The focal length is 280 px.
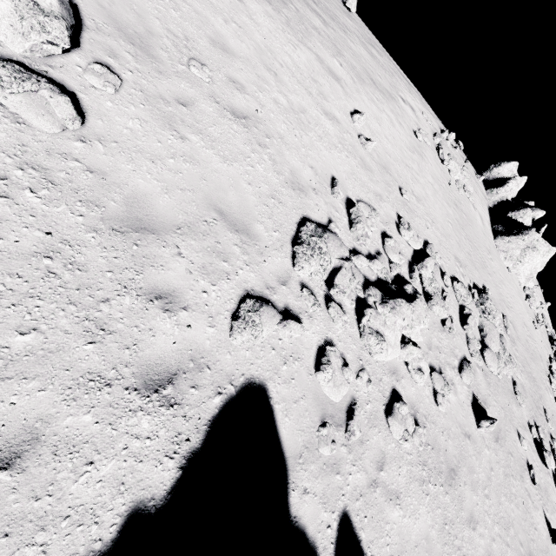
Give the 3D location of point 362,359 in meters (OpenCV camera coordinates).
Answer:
(1.93, 1.85, 6.34)

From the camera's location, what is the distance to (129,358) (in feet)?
11.2

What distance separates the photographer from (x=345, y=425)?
5312mm

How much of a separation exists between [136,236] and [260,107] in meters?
5.39

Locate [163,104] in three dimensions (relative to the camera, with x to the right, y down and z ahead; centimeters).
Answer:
(-218, -331, 531)

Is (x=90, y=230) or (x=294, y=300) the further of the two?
(x=294, y=300)

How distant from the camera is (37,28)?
3.86 m

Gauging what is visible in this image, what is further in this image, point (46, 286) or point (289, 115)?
point (289, 115)

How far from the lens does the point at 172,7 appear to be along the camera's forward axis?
258 inches

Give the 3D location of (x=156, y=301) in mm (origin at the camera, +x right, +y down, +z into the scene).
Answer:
(-1688, 333, 3871)

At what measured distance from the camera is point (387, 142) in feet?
40.8

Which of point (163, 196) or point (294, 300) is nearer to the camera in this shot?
point (163, 196)

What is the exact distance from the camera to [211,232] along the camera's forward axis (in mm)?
4895

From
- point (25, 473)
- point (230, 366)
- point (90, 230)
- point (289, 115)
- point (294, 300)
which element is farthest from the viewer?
point (289, 115)

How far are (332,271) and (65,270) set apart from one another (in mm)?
4991

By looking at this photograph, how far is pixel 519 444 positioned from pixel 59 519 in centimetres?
1478

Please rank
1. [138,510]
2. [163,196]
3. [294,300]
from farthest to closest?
[294,300], [163,196], [138,510]

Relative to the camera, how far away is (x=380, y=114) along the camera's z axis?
13133mm

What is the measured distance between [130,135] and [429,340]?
936 cm

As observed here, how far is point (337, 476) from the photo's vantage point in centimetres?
480

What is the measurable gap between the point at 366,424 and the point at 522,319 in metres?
19.3

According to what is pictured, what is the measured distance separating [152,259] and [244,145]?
3.78 metres

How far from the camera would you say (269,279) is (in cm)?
538
